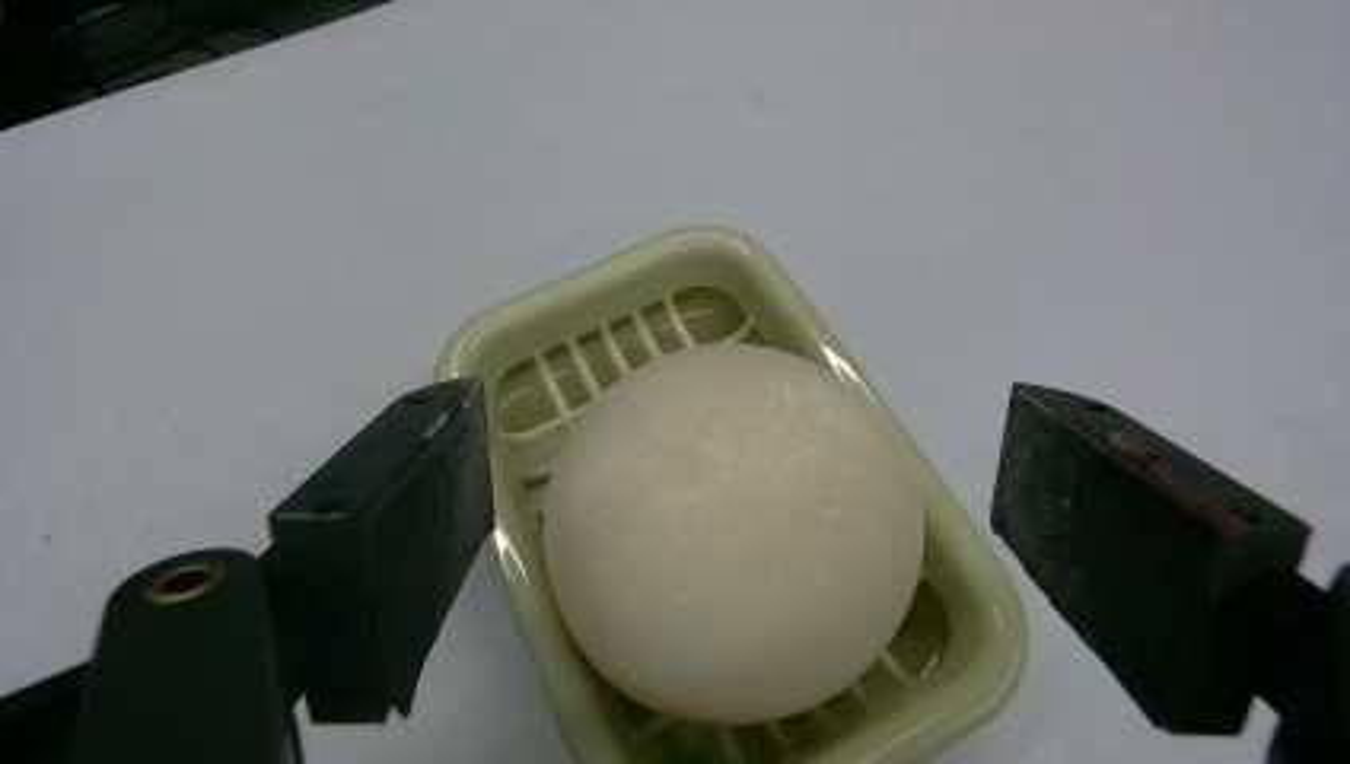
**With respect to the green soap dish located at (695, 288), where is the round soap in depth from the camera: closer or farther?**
closer

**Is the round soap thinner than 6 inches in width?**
yes

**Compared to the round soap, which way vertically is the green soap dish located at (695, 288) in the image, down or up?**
up

